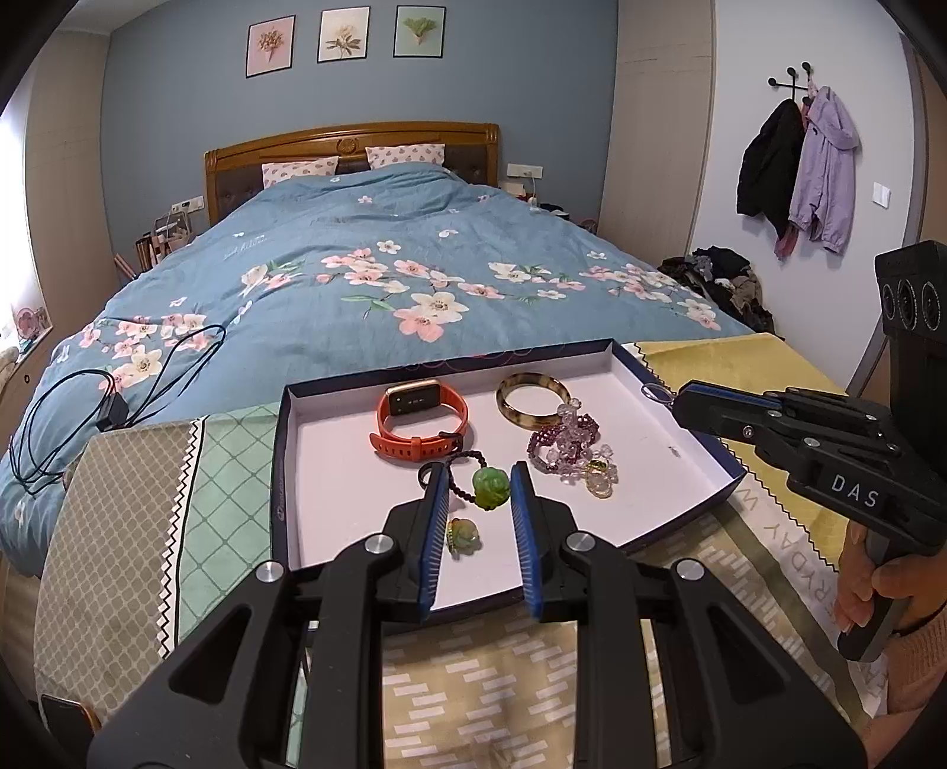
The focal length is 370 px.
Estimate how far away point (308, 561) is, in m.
0.174
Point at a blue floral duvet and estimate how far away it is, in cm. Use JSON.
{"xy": [392, 244], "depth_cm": 85.5}
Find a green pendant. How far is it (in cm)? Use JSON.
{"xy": [491, 484], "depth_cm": 12.5}
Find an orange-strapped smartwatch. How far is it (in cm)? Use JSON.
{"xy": [419, 396], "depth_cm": 27.3}
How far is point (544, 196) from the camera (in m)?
2.294
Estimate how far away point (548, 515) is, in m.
0.093
